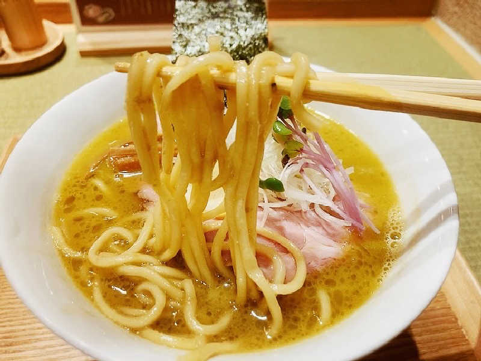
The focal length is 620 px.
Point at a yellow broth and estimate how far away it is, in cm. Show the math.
Pixel: (219, 296)
Edges: (53, 221), (390, 262)
Size in pixels = √((390 - 53)² + (262 - 221)²) = 339 px
Real size ≈ 16.0 cm
Distance = focal length × real size / size in pixels = 620 × 16.0 / 339 = 29.3 cm
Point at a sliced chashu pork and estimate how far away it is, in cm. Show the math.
Pixel: (289, 228)
Edges: (139, 197), (341, 249)
Size in pixels = √((341 - 139)² + (249 - 197)²) = 209 px
Real size ≈ 10.0 cm
Distance = focal length × real size / size in pixels = 620 × 10.0 / 209 = 29.7 cm
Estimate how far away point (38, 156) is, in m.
0.30
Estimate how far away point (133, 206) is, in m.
0.31
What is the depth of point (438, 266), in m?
0.25
